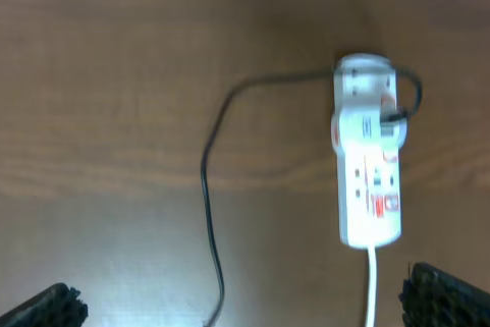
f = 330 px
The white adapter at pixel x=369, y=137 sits 11.1 inches from the gripper's fingertips.
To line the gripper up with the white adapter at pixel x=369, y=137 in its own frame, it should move 5.4 inches right and 1.0 inches down.
